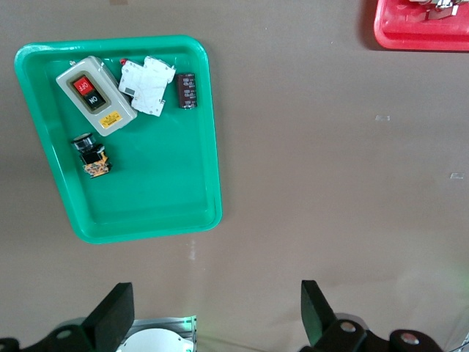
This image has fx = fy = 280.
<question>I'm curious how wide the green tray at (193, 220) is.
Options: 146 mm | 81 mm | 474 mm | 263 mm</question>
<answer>263 mm</answer>
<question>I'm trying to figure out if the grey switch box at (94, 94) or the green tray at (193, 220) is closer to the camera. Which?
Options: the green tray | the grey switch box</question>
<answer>the grey switch box</answer>
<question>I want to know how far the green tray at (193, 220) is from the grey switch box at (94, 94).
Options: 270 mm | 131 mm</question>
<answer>270 mm</answer>
